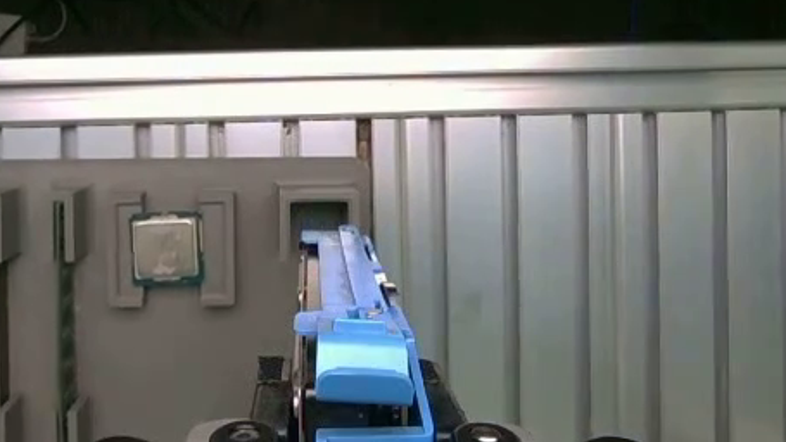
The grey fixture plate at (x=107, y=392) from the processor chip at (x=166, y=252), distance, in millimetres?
84 mm

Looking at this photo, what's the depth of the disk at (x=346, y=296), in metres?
0.169 m

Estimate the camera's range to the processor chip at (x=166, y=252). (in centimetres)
34.8 cm

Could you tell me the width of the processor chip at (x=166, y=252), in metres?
0.036 m

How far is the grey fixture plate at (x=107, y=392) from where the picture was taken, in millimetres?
359 mm

